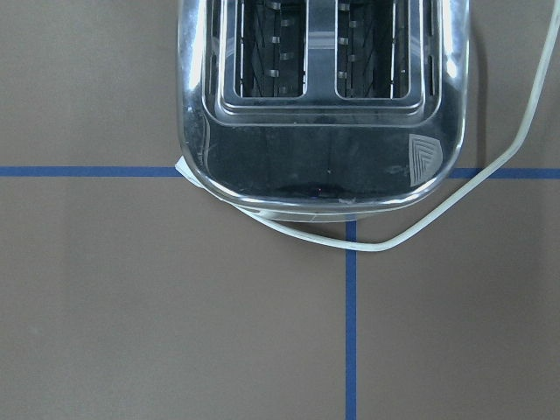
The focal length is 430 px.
Say which is nearer to the lens: point column 172, row 265 or the chrome toaster seen at column 324, row 97. Reply in plain English.

The chrome toaster seen at column 324, row 97 is nearer.

